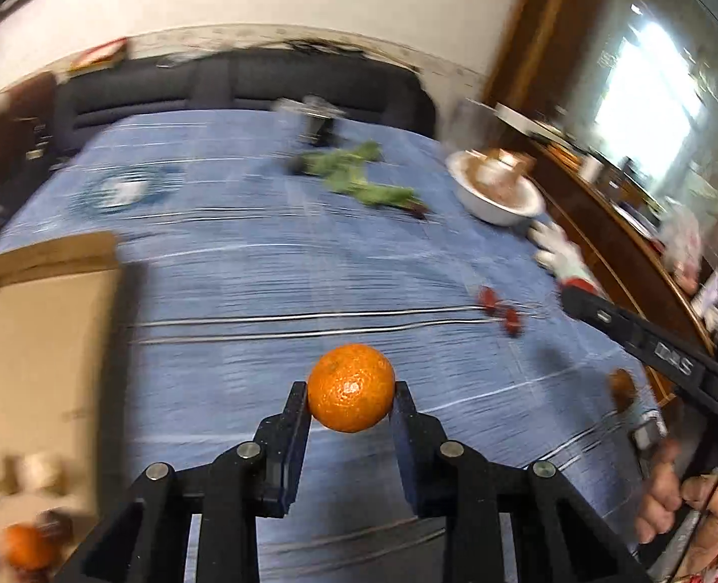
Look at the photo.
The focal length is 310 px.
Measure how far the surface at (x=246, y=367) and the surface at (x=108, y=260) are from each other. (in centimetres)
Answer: 16.0 centimetres
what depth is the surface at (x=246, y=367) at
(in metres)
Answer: 0.191 metres
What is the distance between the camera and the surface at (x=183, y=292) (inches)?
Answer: 8.5 inches
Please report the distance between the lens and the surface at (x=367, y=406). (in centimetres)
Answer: 10.2 centimetres
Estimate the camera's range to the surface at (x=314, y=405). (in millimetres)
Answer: 106 millimetres
